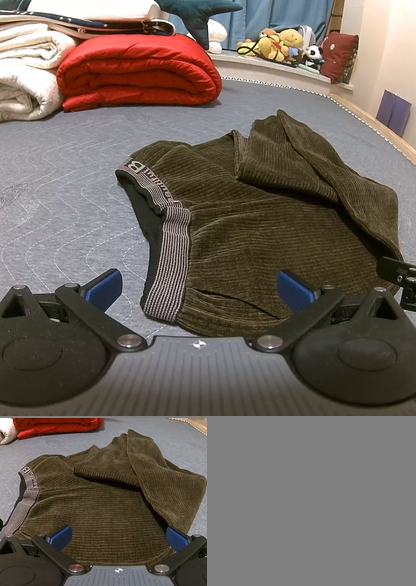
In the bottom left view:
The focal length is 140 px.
<question>Depth reading at the point at (186, 494)? Measure in inches. Just the number.</question>
<answer>13.0</answer>
<question>Given the point at (50, 456) and the point at (27, 450), return the one closer to the camera.</question>
<answer>point at (50, 456)</answer>
<question>How far away does the point at (175, 425) sit from the point where this was shot? Measure in inches. Just the number.</question>
<answer>36.4</answer>
